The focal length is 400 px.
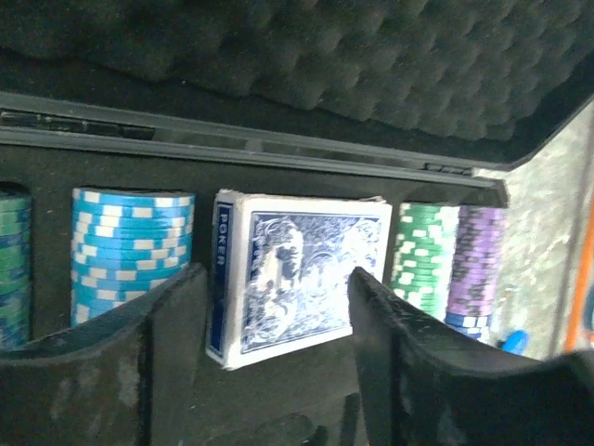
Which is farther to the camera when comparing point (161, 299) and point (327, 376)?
point (327, 376)

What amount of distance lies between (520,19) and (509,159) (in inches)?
3.55

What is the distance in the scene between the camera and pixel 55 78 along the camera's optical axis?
0.118m

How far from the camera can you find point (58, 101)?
11.5 centimetres

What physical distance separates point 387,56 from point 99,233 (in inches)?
5.36

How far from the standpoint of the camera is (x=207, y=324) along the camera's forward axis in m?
0.159

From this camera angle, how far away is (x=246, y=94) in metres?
0.155

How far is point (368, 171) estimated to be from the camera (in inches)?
7.65

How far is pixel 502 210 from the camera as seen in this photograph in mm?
241

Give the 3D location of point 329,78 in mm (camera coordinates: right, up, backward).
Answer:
(13, 61, -169)

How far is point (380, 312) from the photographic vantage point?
9.7 cm

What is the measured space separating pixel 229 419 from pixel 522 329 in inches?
15.06

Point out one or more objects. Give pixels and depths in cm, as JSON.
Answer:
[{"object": "blue card deck", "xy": [300, 251], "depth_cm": 17.2}, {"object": "light blue chips", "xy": [131, 246], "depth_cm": 12.4}, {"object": "green chips", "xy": [422, 251], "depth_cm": 21.2}]

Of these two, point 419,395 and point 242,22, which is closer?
point 419,395

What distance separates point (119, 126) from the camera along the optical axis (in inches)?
5.06

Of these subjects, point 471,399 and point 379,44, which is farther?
point 379,44

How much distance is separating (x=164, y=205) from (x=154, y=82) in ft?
0.144

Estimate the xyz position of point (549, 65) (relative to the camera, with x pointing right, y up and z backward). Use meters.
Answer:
(0.143, 0.089, -0.226)
